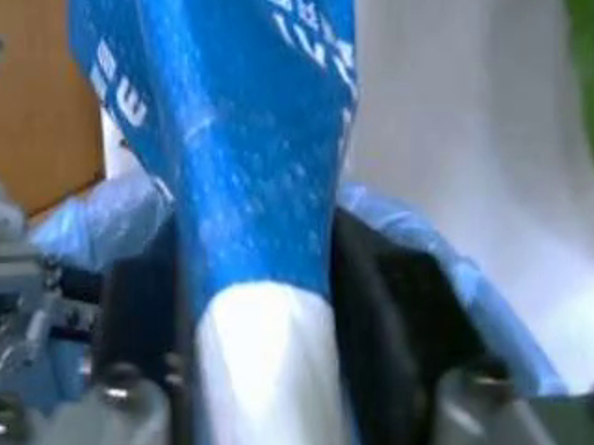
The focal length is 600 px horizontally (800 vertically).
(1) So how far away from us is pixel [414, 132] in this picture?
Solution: I'd estimate 0.413 m.
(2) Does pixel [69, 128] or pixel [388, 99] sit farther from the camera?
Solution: It would be pixel [69, 128].
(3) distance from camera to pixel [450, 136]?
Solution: The camera is 0.391 m from pixel [450, 136].
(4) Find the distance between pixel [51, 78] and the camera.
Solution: 0.797 m or so.
